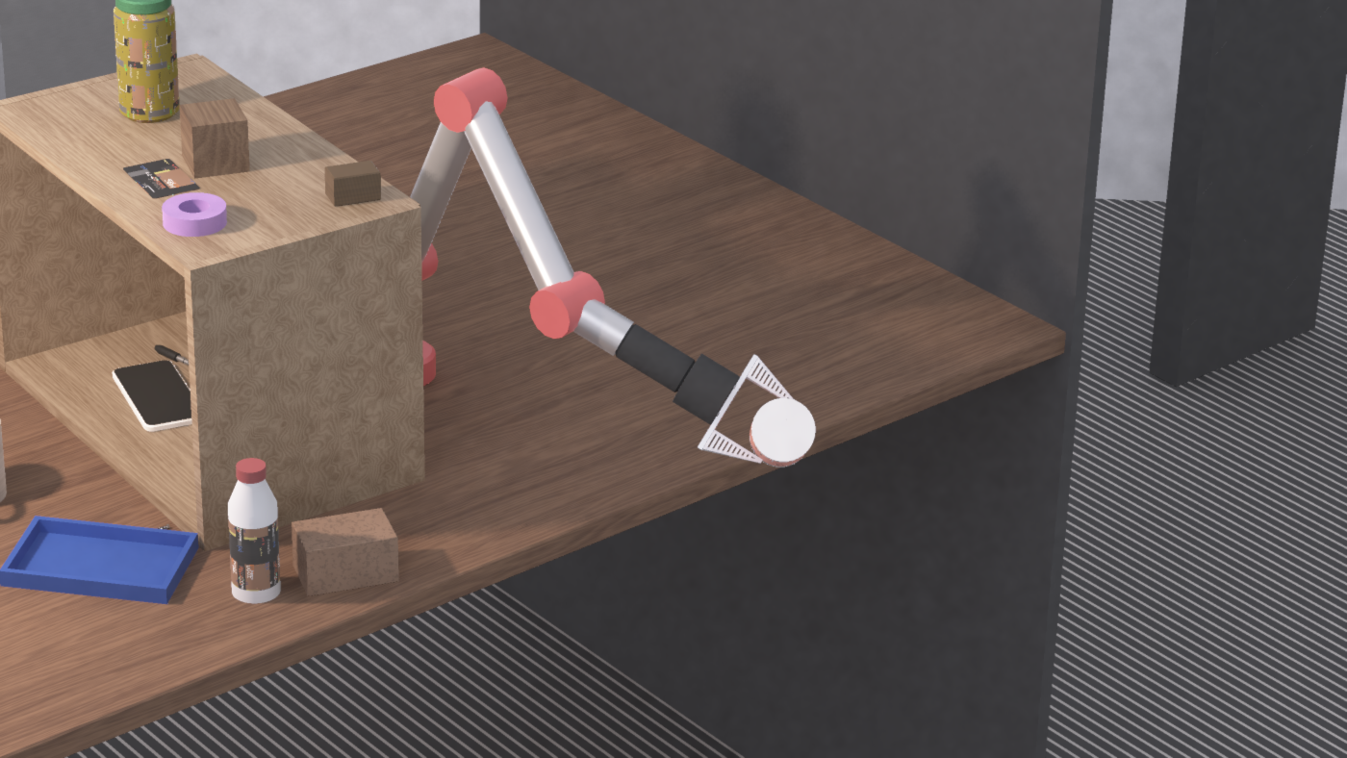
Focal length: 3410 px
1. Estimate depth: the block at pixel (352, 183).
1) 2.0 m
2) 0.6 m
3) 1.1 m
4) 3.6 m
4)
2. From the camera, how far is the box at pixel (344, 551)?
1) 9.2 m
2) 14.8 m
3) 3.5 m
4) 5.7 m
3)
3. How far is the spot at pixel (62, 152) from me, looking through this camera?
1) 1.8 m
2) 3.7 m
2)
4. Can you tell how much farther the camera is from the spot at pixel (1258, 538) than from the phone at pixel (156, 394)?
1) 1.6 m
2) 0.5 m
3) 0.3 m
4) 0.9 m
1)
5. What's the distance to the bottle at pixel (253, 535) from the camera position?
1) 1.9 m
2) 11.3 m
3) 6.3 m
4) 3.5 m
4)
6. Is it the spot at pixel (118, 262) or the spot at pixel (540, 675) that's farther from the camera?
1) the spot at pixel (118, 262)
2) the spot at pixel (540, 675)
2)
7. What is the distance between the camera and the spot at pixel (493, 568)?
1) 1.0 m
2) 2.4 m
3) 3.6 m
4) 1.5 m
3)
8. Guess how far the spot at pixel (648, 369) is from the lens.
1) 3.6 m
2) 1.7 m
1)
